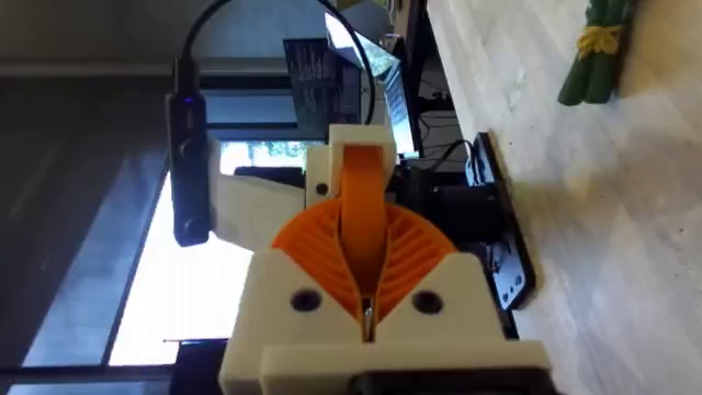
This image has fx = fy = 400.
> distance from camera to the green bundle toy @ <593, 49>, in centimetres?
About 25.2cm.
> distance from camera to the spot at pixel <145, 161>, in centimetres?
About 359.8cm.
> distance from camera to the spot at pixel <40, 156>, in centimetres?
About 350.2cm.
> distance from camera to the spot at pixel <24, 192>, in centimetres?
About 326.9cm.
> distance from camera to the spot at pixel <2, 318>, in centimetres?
About 267.8cm.
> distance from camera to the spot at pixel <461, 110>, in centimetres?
About 60.5cm.
